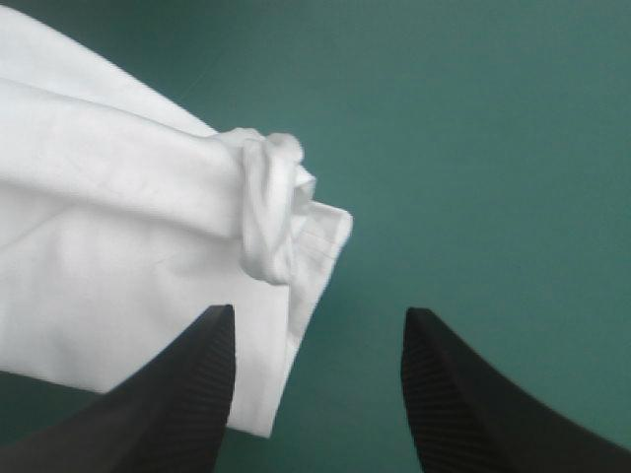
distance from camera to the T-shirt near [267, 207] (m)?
0.165 m
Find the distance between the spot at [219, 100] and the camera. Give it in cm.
25.1 cm
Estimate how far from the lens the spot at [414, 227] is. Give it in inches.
10.0 in
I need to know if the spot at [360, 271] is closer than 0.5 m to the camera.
Yes
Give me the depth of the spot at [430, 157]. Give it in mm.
259 mm
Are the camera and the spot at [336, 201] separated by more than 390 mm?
No
